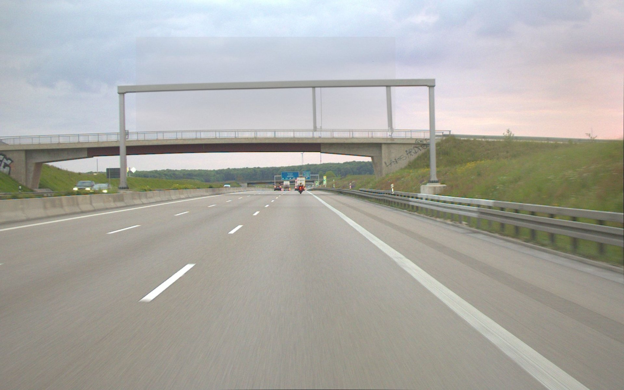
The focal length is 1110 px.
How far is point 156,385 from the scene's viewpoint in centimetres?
834

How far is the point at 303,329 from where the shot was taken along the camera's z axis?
11.6 m

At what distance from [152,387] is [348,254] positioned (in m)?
14.8

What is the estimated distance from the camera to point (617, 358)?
962 cm

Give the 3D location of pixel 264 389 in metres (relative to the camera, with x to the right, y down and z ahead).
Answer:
(-0.33, 1.45, 8.20)

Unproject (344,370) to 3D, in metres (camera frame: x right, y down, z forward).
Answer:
(0.28, 1.44, 9.03)

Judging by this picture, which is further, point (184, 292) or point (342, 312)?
point (184, 292)

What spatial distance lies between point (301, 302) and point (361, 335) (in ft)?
10.4

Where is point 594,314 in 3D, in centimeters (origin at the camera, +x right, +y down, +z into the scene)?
(327, 141, 1278)

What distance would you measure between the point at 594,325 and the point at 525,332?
1.03 metres

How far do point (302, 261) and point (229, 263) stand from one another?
4.56 ft

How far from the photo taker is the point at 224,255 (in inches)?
882

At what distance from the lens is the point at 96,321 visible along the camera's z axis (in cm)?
1207

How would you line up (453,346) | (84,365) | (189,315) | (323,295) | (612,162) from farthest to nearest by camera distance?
1. (612,162)
2. (323,295)
3. (189,315)
4. (453,346)
5. (84,365)

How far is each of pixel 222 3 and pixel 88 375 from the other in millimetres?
65538

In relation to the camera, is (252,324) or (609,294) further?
(609,294)

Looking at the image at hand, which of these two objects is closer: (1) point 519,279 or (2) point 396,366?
(2) point 396,366

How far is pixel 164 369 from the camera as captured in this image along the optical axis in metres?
9.00

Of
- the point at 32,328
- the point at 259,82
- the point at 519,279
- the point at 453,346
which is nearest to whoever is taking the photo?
the point at 453,346

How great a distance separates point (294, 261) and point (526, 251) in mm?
6056

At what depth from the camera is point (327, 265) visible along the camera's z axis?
64.9ft

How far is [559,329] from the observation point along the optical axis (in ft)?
37.7

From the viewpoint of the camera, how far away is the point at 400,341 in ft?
34.9
